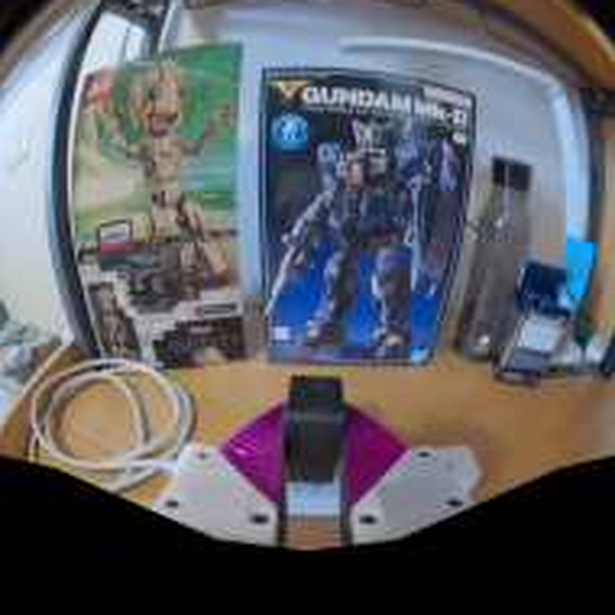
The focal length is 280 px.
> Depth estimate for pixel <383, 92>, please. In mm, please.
175 mm.
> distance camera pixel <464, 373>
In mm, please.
300 mm.
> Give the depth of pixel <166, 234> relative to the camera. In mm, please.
247 mm.
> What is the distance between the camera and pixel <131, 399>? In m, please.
0.236 m.
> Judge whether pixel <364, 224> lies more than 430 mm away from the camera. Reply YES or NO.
NO.
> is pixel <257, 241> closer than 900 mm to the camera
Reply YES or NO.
YES.
